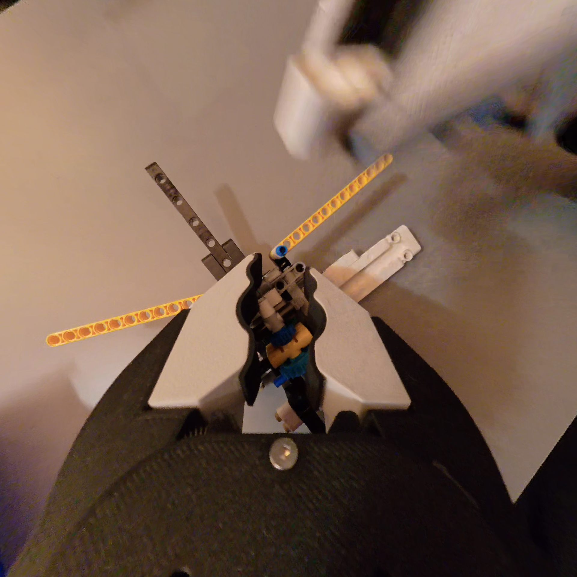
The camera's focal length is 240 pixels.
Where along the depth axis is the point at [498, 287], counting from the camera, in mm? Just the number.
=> 180
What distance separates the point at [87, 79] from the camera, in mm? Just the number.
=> 215
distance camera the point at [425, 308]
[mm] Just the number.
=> 178
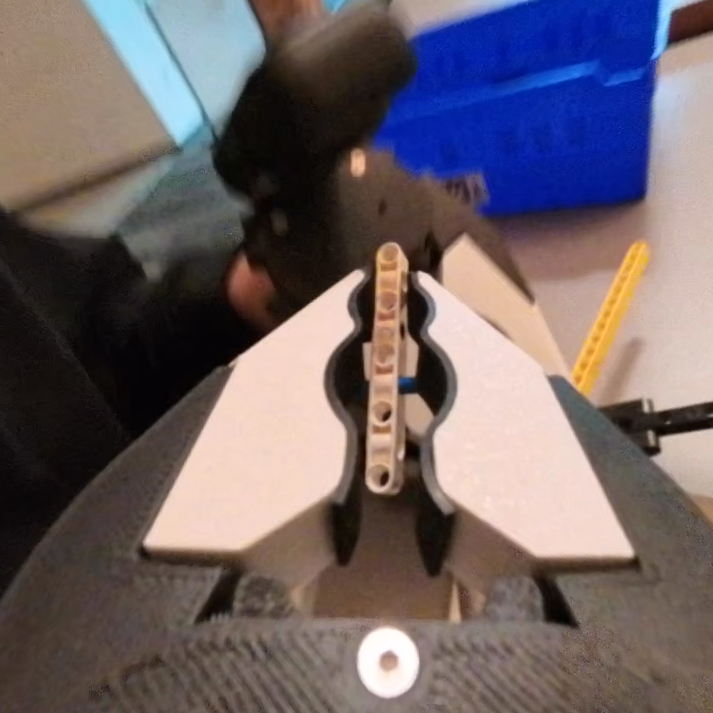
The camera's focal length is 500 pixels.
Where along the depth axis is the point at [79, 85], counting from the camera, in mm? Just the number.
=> 3488
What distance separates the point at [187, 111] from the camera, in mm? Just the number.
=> 4054
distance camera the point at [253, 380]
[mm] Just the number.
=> 94
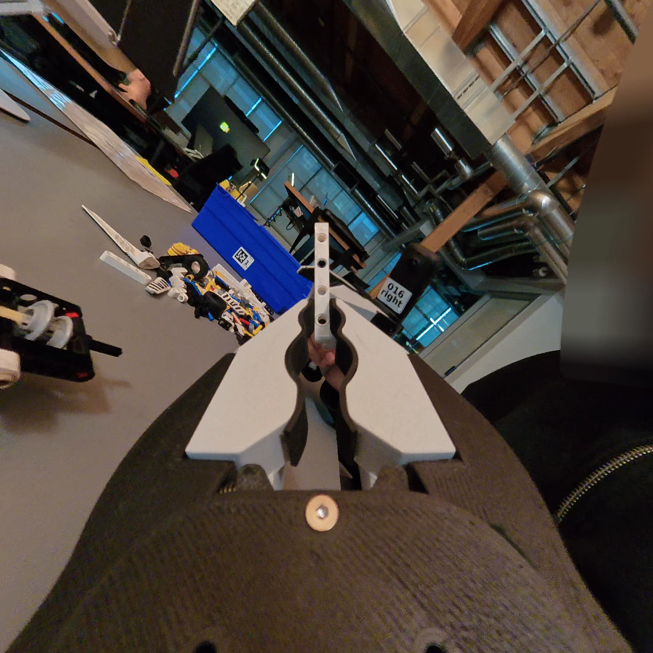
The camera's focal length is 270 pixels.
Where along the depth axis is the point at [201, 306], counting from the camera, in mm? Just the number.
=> 300
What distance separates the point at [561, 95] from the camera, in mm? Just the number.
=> 2464
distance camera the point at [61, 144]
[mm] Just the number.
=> 356
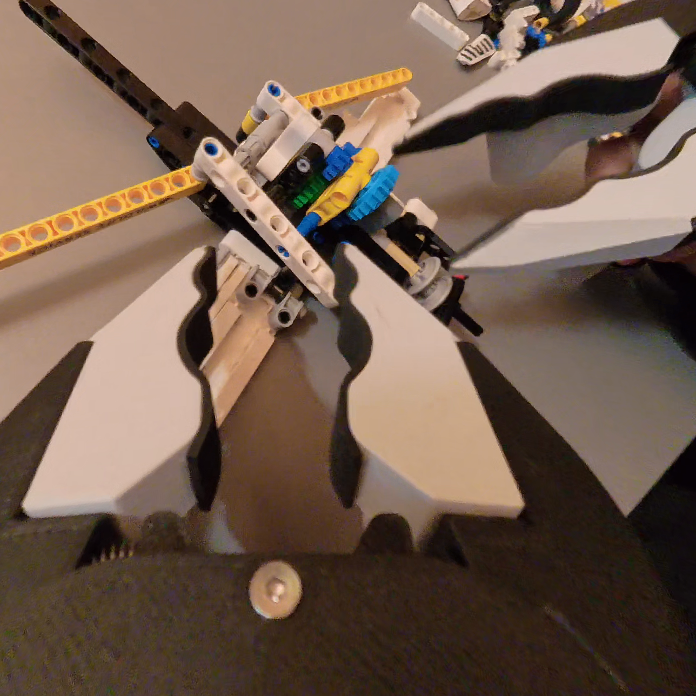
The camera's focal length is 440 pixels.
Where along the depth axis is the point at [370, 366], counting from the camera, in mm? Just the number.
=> 90
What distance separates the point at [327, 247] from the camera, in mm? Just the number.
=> 161
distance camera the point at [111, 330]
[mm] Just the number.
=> 89
